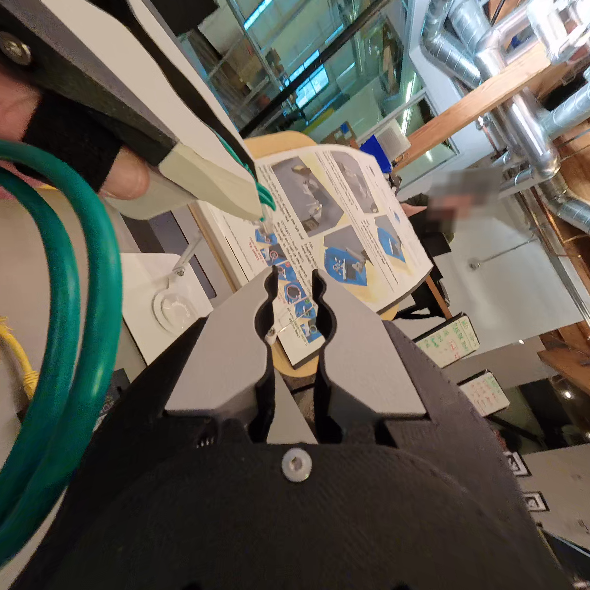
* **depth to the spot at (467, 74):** 2650 mm
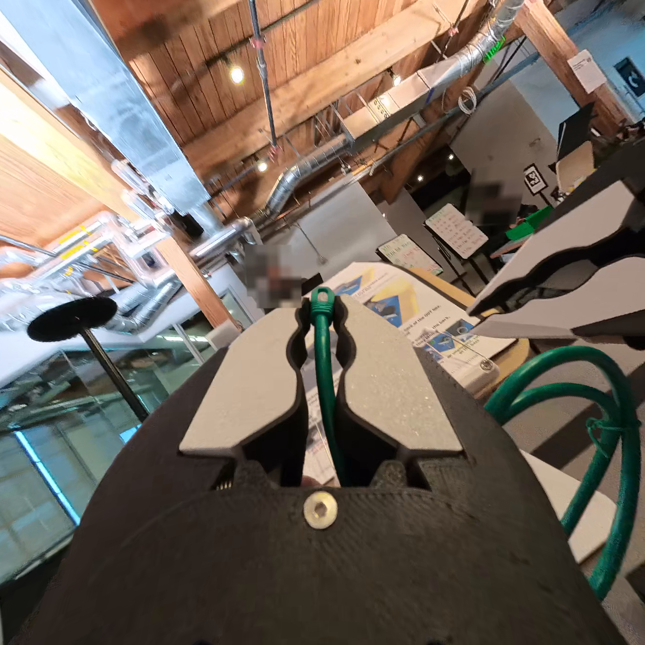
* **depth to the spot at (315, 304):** 121 mm
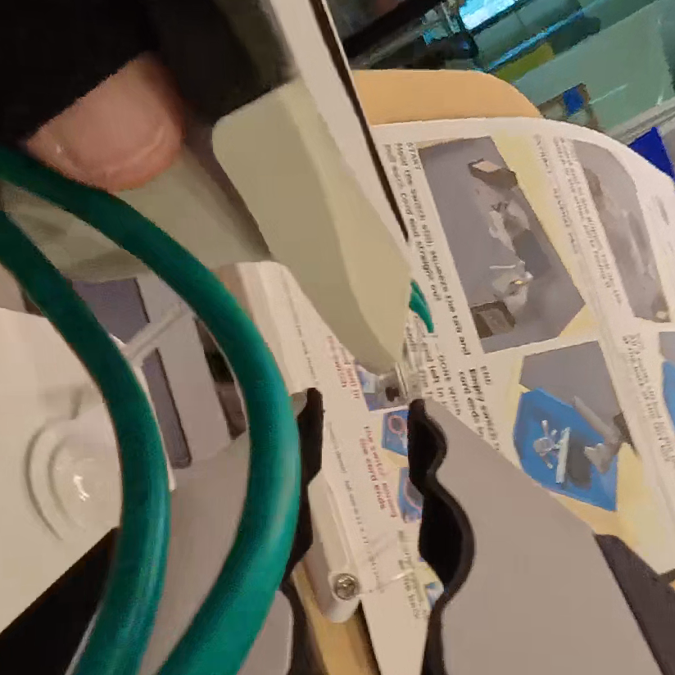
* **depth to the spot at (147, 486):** 85 mm
